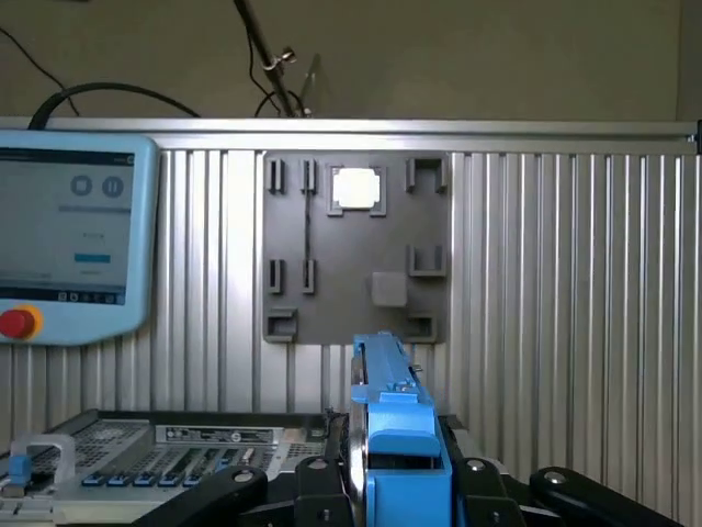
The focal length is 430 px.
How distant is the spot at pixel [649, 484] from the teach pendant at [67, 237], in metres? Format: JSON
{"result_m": 0.704}
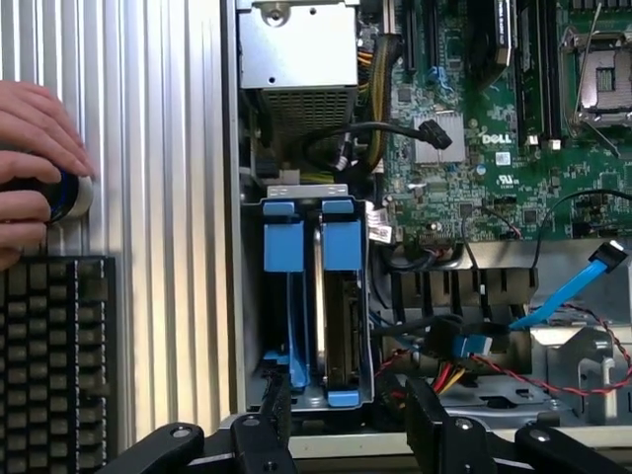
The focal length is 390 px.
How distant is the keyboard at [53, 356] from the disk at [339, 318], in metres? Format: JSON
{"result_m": 0.274}
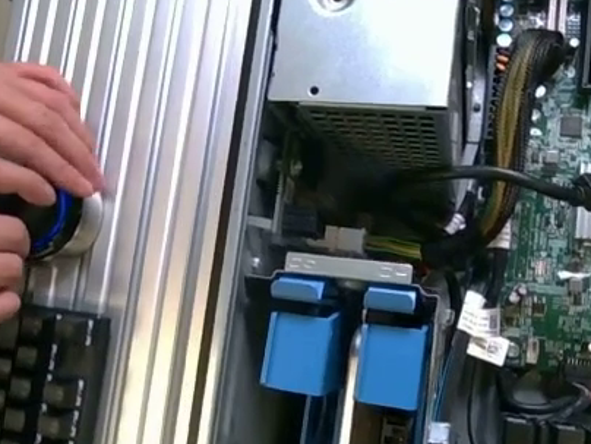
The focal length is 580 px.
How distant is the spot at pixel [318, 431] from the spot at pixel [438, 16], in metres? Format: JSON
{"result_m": 0.155}
